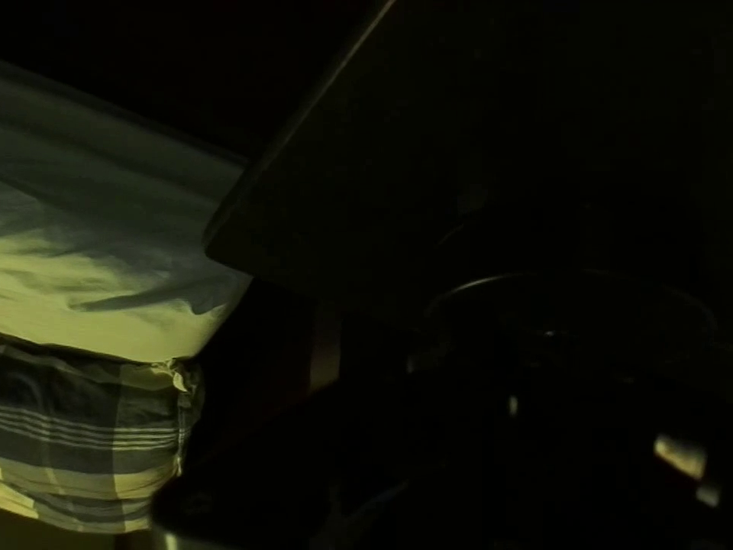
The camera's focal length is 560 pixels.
### Say the depth of the spot at <116, 304>. Report lengths in cm.
Around 48 cm.

### Tell me how far into the scene the pale sheet at <78, 282> sits, measured from the camera. Report lengths in cm.
I'd estimate 46 cm.

### Guess how far the spot at <323, 108> is from the lens. Report lengths in cm.
The camera is 18 cm from the spot at <323, 108>.

### In this picture, how far from the camera is the spot at <69, 138>? Report lengths in cm.
The camera is 46 cm from the spot at <69, 138>.

### is the spot at <1, 390> further away than 30 cm from cam
Yep.

